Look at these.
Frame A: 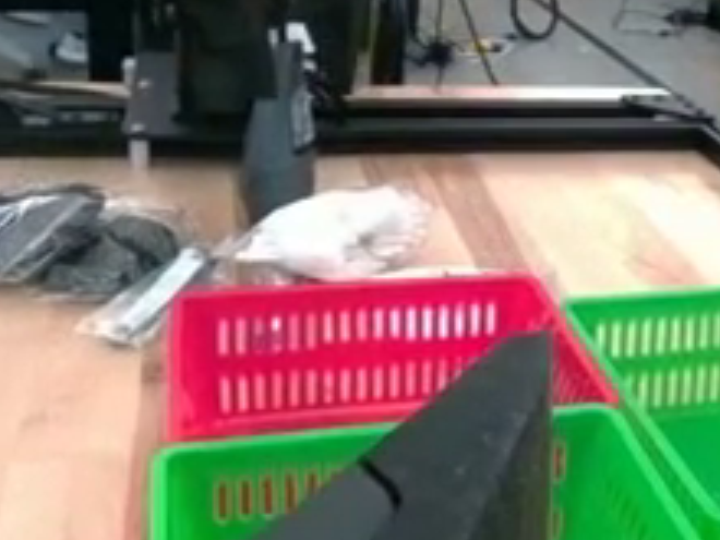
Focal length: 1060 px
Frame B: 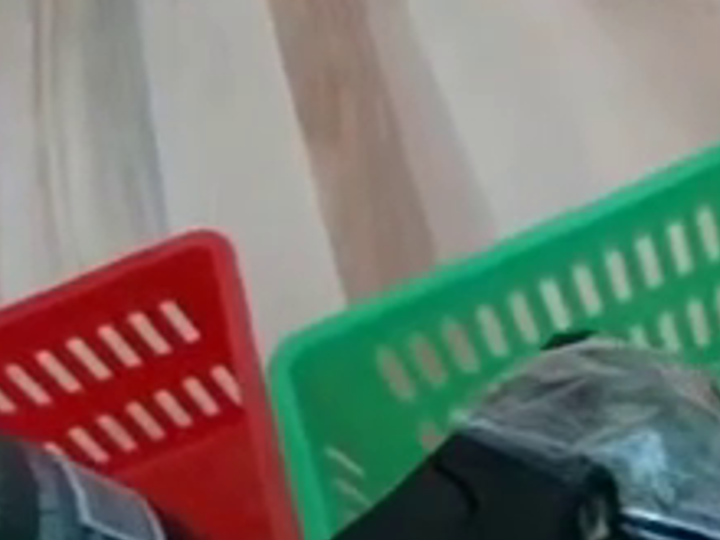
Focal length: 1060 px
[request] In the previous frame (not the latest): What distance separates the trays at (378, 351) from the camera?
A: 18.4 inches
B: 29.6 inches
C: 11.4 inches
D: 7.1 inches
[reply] A
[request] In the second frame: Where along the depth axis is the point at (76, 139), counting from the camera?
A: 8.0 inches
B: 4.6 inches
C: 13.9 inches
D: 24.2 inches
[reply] C
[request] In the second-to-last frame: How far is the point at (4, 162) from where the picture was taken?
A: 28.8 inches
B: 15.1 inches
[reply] A
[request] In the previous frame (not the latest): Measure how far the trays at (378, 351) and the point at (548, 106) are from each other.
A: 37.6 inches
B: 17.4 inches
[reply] B
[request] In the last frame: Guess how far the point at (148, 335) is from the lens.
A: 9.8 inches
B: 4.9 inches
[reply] A
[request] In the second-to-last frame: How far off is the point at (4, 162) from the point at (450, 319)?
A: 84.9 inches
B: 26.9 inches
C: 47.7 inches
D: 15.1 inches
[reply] D
